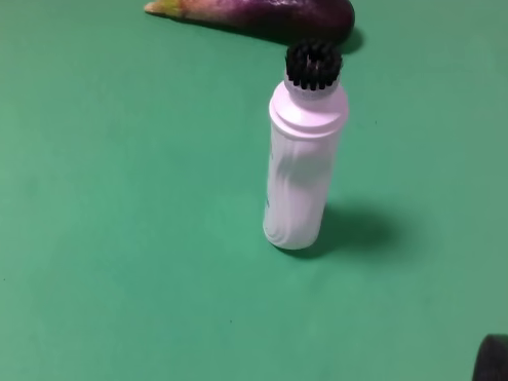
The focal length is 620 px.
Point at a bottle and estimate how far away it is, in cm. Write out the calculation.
Location: (308, 108)
Opposite edges: (271, 143), (337, 146)
Size in pixels = sqrt((337 - 271)^2 + (146 - 143)^2) = 66 px
True size ≈ 3.4 cm
Distance = focal length * true size / size in pixels = 620 * 3.4 / 66 = 31.9 cm
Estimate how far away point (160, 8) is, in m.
0.511
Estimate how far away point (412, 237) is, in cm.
41.1
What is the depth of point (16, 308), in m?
0.390
